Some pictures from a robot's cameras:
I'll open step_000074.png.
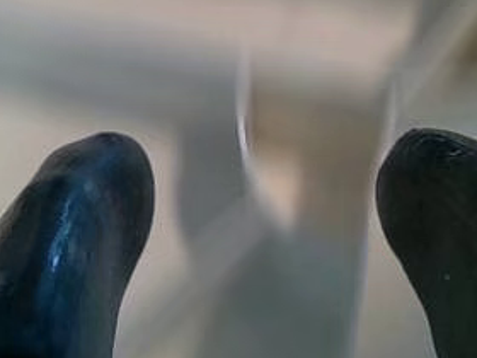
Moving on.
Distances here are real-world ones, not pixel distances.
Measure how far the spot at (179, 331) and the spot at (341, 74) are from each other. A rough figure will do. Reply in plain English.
The segment joining the spot at (179, 331) and the spot at (341, 74) has a length of 6 cm.
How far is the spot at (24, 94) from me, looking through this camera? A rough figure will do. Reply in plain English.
The camera is separated from the spot at (24, 94) by 15 cm.
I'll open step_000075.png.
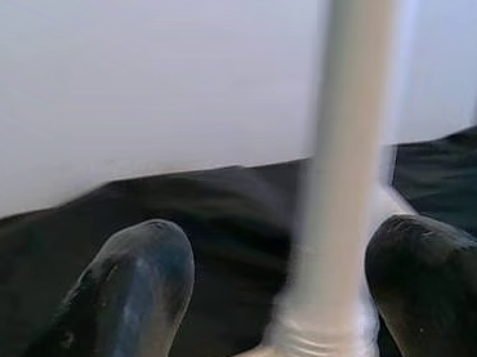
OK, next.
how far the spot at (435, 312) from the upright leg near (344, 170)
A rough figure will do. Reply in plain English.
The distance separating the spot at (435, 312) and the upright leg near (344, 170) is roughly 14 cm.
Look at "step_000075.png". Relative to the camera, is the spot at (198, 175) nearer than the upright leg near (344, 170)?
no
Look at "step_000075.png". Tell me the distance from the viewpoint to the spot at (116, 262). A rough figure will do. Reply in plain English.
The spot at (116, 262) sits 7 cm from the camera.
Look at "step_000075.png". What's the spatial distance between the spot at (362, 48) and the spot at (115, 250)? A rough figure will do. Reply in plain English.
The distance of the spot at (362, 48) from the spot at (115, 250) is about 15 cm.
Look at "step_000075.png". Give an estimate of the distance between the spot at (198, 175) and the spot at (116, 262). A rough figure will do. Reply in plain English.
Between the spot at (198, 175) and the spot at (116, 262), the distance is 41 cm.
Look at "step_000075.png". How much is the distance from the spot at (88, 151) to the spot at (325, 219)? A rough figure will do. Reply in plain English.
Measured in 3D, the distance from the spot at (88, 151) to the spot at (325, 219) is 31 cm.
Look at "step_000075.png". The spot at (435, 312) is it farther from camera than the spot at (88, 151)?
no
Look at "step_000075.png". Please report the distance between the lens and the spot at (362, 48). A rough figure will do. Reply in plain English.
The image puts the spot at (362, 48) at a depth of 20 cm.
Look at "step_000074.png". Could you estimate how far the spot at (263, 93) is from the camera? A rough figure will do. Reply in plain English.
As far as I can tell, the spot at (263, 93) is 14 cm from the camera.
